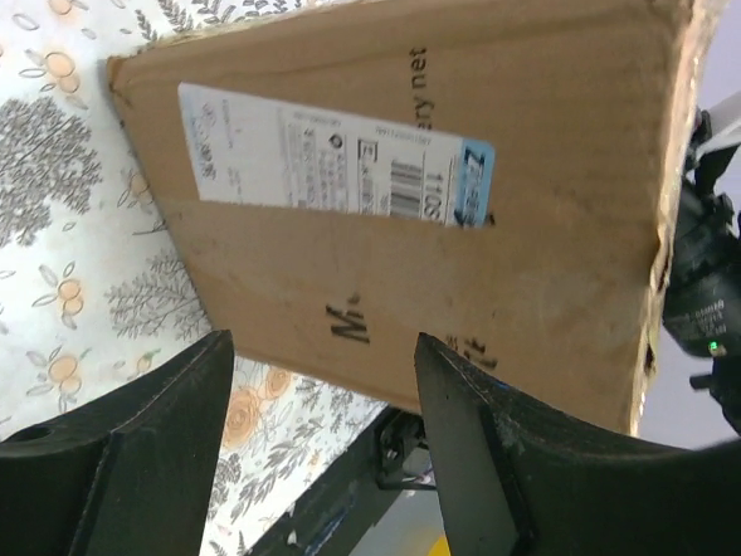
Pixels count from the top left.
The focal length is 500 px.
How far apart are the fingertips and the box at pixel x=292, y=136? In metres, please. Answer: 0.077 metres.
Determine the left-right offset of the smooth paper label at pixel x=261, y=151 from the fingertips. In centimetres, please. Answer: Left by 2.5 centimetres.
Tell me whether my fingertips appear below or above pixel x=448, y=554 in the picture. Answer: Above.
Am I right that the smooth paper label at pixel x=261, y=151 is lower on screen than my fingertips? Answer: No.
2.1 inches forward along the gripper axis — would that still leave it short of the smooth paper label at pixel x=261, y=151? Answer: Yes.
